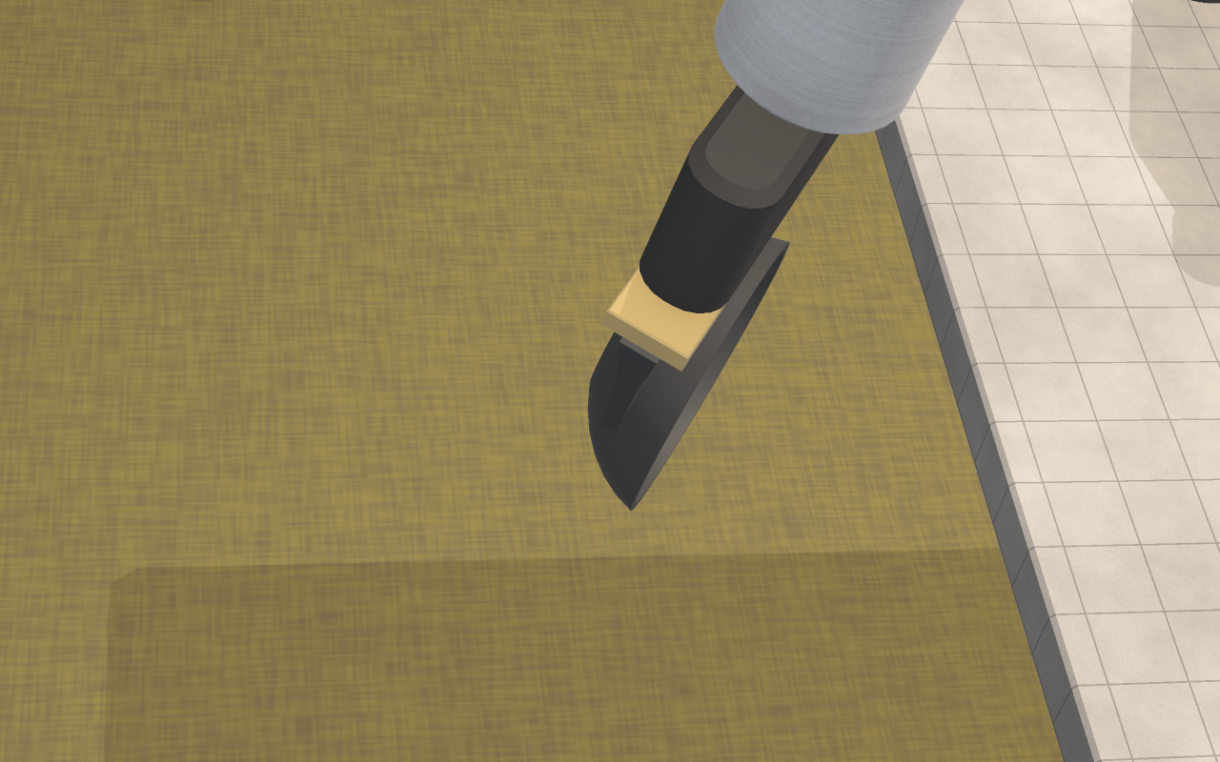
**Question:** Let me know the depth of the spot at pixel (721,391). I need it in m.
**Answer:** The camera is 2.12 meters from the spot at pixel (721,391).

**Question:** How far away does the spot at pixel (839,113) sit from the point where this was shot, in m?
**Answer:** Around 0.52 meters.

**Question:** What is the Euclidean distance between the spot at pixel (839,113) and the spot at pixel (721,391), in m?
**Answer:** Around 1.61 meters.

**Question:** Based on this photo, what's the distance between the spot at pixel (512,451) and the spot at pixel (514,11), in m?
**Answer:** It comes to 0.66 meters.

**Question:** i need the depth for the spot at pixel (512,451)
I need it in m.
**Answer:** Estimated at 2.04 meters.

